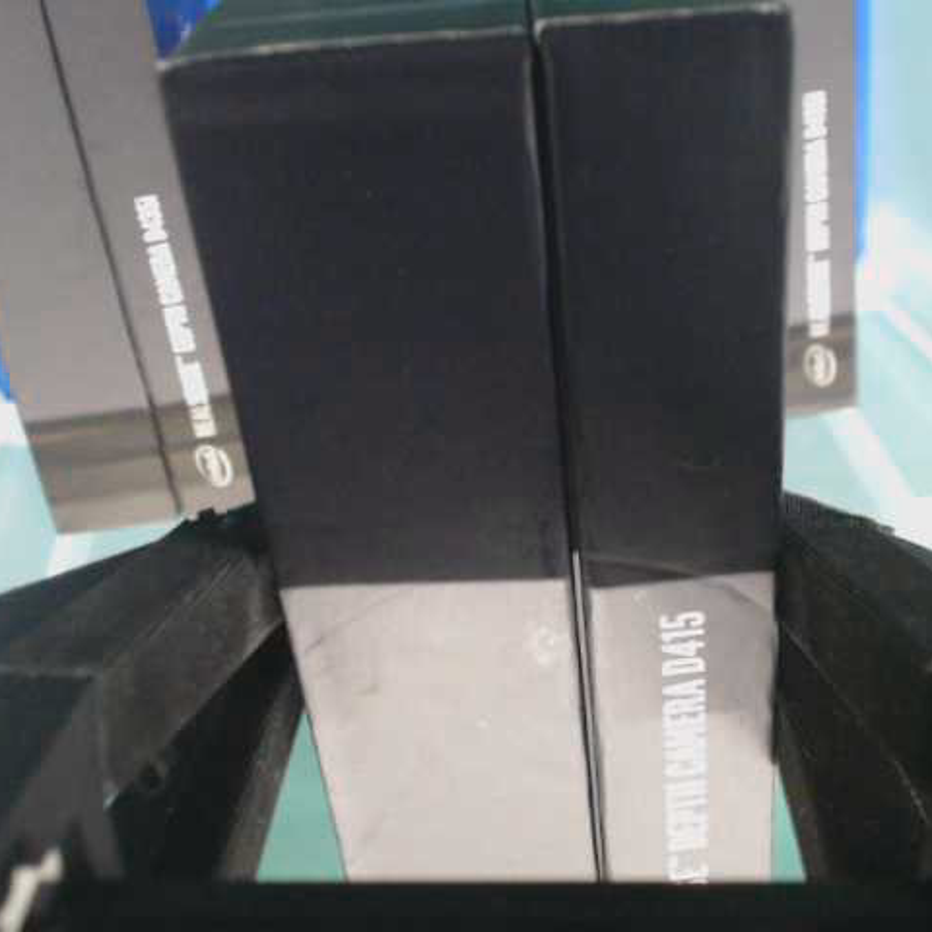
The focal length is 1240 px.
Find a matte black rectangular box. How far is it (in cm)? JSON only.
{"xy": [354, 136], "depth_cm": 10.7}
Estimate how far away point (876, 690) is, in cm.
10.9
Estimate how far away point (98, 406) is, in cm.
30.3
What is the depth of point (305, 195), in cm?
10.9
